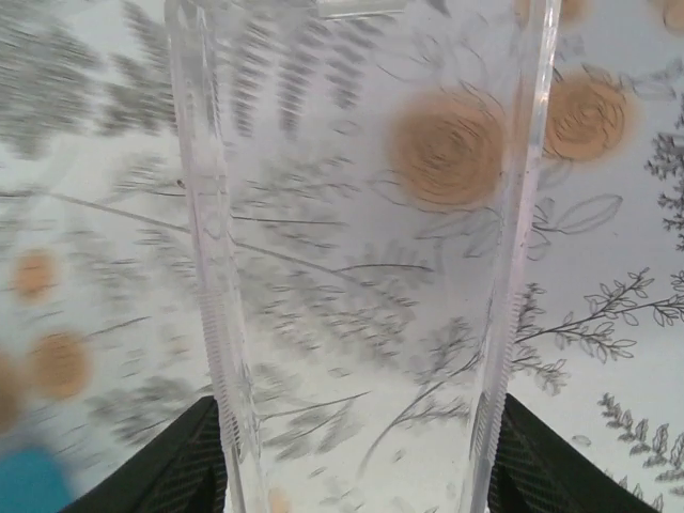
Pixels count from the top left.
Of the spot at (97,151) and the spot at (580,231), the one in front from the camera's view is the spot at (580,231).
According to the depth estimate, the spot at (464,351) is 5.9 inches from the camera.
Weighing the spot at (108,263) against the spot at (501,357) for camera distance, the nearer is the spot at (501,357).
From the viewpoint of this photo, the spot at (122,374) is 7.1 inches away.
